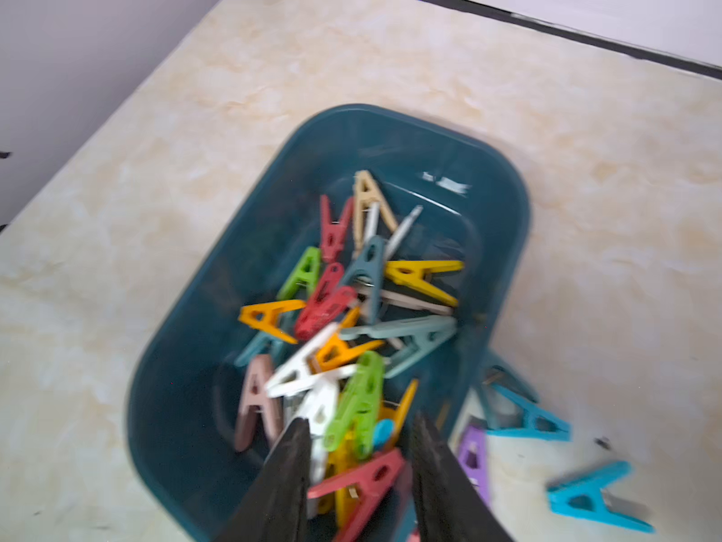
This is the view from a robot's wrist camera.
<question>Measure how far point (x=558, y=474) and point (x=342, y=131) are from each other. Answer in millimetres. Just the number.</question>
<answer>251</answer>
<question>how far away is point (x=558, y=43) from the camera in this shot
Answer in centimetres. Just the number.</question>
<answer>29.0</answer>
